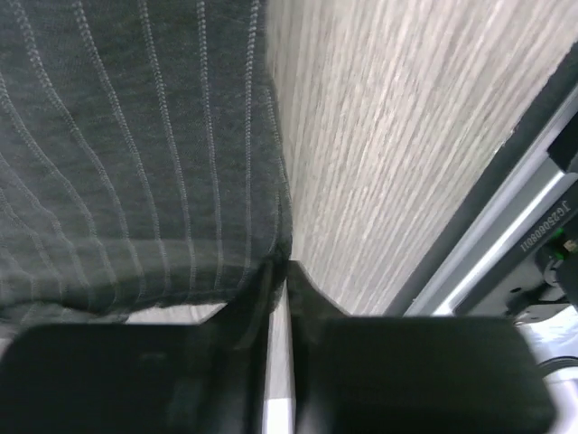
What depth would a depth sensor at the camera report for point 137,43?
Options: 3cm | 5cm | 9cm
9cm
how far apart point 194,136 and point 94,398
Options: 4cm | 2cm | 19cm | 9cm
9cm
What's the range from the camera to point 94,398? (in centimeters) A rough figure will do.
3cm.
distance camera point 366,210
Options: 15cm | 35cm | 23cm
15cm
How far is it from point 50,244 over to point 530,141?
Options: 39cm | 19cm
19cm
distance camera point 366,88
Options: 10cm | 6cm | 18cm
10cm
